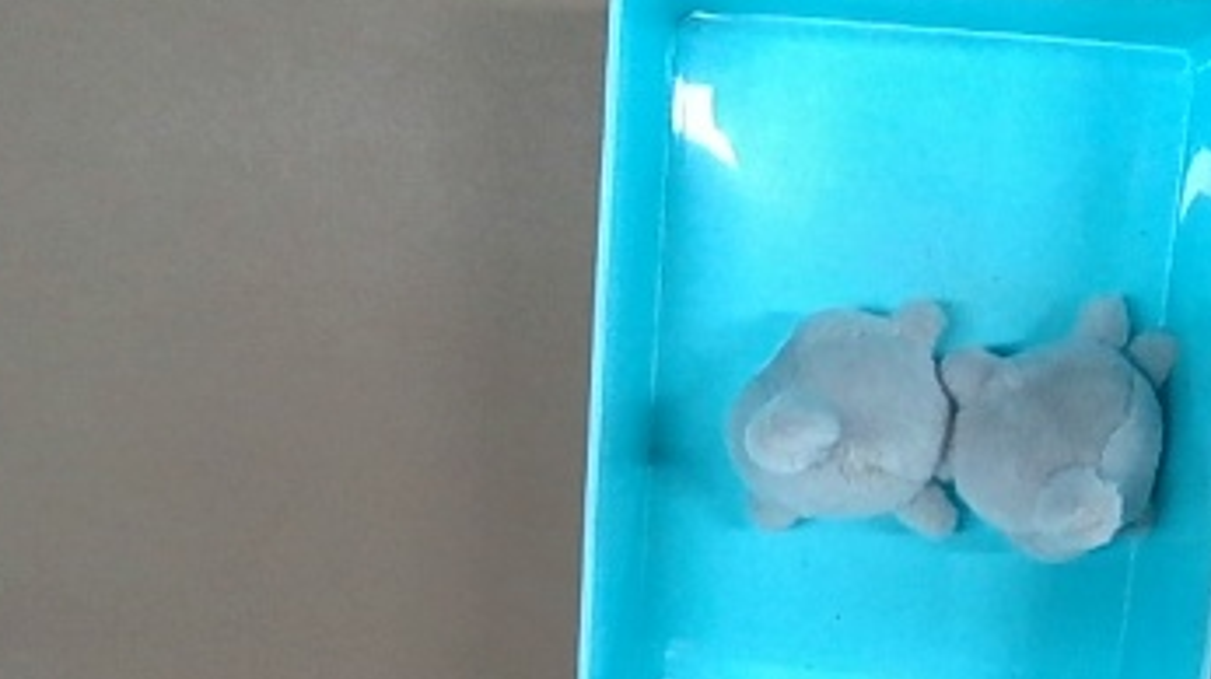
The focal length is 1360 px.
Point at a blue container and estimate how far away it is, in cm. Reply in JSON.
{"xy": [1009, 145], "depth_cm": 57.8}
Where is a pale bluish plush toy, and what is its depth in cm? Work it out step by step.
Location: (838, 428)
Edge pixels: (832, 312), (845, 514)
Size in the image = √((845 - 832)² + (514 - 312)²) = 202 px
Real size ≈ 8.2 cm
Distance = focal length × real size / size in the image = 1360 × 8.2 / 202 = 55.2 cm
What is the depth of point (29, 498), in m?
0.615
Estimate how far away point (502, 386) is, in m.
0.602
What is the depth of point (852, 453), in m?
0.535
